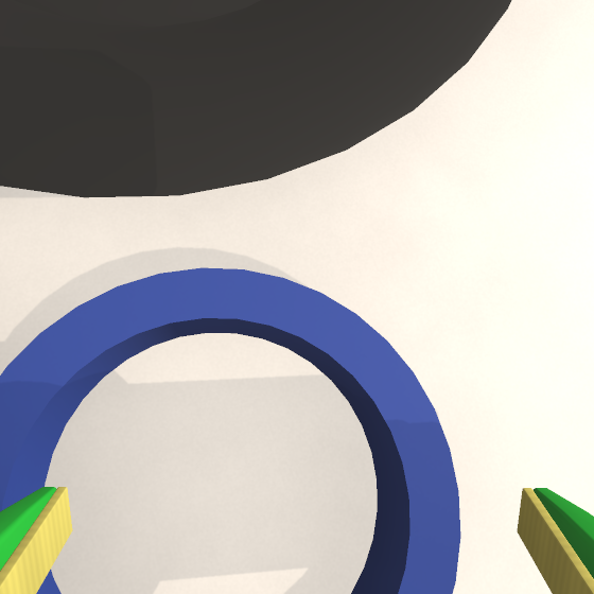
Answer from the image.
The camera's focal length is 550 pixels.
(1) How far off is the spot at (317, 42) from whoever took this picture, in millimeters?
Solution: That's 140 millimeters.
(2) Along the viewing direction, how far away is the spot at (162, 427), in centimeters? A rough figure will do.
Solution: The depth is 13 centimeters.
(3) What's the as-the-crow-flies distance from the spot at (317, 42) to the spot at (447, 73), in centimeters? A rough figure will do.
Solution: Somewhere around 3 centimeters.
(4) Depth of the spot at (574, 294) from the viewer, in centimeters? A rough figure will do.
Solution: Maybe 15 centimeters.
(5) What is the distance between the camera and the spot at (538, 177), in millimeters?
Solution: Approximately 153 millimeters.
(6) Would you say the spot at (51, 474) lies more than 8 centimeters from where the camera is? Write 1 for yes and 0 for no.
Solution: 1
